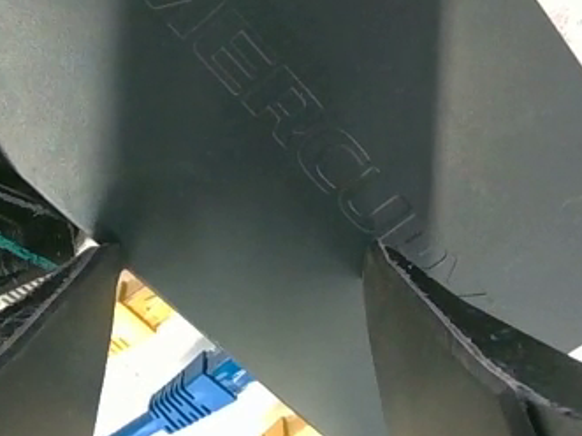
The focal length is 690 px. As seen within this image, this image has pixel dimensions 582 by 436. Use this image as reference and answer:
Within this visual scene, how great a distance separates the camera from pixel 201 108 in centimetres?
13.3

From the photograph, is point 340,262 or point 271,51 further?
point 340,262

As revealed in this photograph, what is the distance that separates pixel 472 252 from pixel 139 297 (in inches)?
3.05

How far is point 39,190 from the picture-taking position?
0.138 meters

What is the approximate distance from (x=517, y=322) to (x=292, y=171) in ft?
0.222

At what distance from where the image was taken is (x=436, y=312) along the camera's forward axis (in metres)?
0.106

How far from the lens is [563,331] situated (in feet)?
0.556

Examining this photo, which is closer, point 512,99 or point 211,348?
point 512,99

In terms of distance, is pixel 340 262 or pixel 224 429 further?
pixel 224 429

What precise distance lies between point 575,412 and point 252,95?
8.6 cm

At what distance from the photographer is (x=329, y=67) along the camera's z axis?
0.131 meters

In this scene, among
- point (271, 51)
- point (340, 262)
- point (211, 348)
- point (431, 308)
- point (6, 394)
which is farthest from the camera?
point (211, 348)

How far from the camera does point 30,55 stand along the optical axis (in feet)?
0.406

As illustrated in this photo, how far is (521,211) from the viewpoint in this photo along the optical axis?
152mm

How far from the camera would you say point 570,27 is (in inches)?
6.22

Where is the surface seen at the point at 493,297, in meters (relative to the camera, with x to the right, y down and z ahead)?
(0.046, 0.018, 0.163)

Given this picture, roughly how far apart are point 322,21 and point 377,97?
0.062 ft

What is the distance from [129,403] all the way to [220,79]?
11.4cm

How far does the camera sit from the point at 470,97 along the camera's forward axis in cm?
13.7

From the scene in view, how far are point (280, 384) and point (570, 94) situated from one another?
0.092 meters

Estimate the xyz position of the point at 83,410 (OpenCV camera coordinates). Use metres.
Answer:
(-0.037, 0.034, 0.122)

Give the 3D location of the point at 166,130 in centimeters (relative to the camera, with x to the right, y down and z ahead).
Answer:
(-2.5, -1.7, 13.4)

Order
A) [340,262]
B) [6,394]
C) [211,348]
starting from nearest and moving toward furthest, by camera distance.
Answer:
1. [6,394]
2. [340,262]
3. [211,348]
